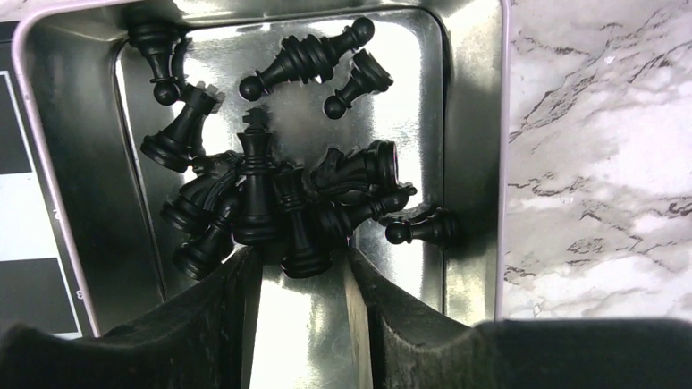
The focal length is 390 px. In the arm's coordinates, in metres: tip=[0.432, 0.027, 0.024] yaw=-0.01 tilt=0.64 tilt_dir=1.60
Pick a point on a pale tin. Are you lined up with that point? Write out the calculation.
Pale tin: pixel (50, 168)
Where the gripper would land, going straight down: (301, 255)
Offset right in the image: about -0.059 m
Offset up in the image: about 0.040 m
Image right, in the arm's axes = (cos(yaw), sin(yaw)) = (cos(-0.01), sin(-0.01)) = (1.000, -0.010)
Image up, in the arm's axes = (-sin(yaw), cos(yaw)) = (0.010, 1.000)
Move = offset right * image right + offset up * image up = -0.059 * (1.000, -0.010) + 0.040 * (0.010, 1.000) = (-0.059, 0.041) m
Target = tip + move = (0.432, 0.027) + (-0.059, 0.041) = (0.373, 0.068) m
Length of the move = sqrt((-0.059)^2 + 0.041^2) = 0.072 m
Lined up (within 0.02 m)? 0.072 >= 0.02, so no
